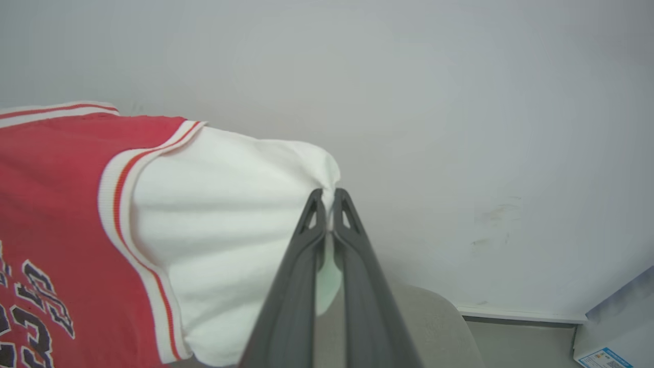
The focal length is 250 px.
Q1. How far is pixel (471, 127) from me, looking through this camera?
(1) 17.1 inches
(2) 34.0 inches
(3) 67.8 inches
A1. 1

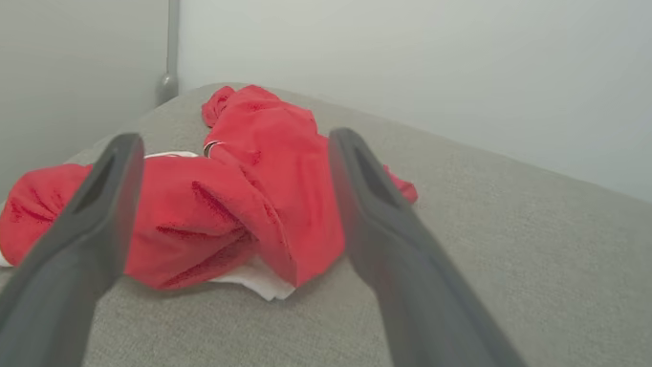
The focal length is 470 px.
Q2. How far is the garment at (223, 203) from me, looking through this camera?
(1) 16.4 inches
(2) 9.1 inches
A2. 2

